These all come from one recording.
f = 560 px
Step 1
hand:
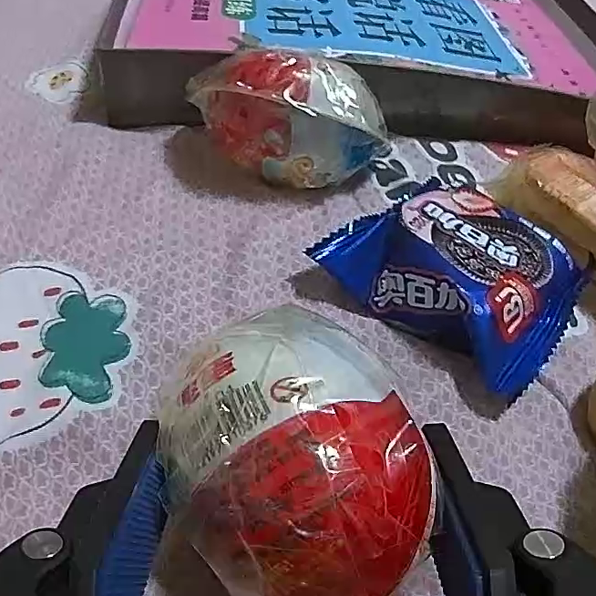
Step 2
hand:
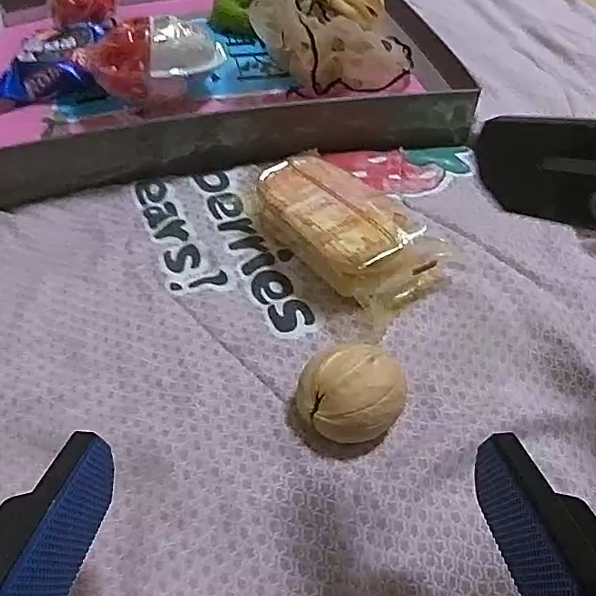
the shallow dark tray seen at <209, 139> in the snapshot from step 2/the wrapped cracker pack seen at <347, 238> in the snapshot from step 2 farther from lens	The shallow dark tray.
